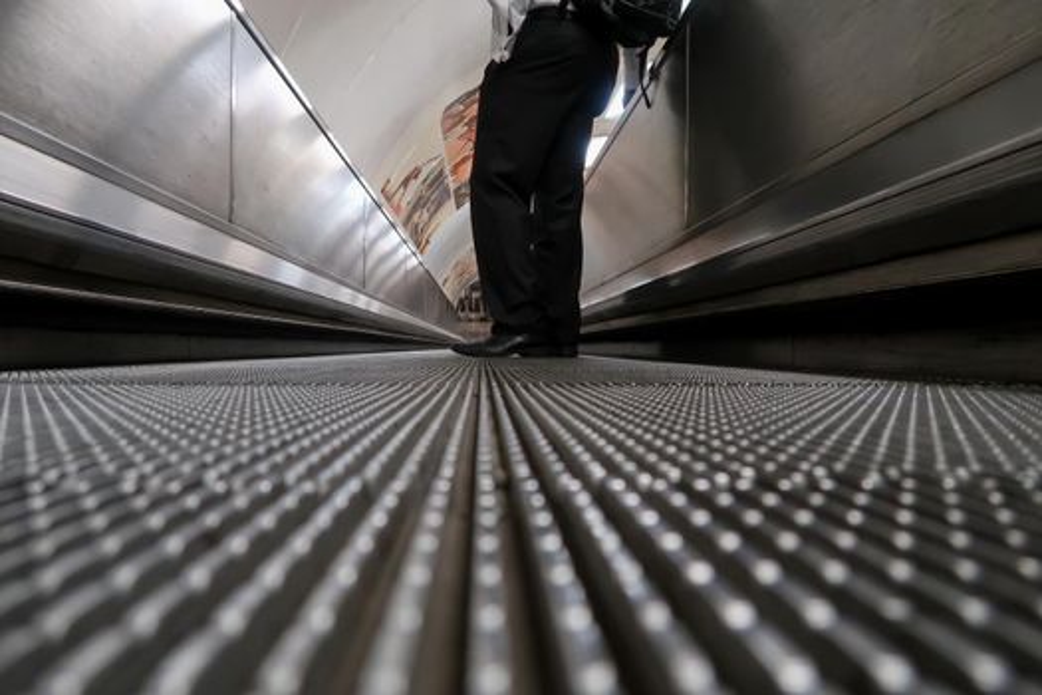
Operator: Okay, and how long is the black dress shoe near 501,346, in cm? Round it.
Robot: 27 cm
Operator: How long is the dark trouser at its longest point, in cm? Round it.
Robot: 93 cm
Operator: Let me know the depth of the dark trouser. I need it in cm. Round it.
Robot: 268 cm
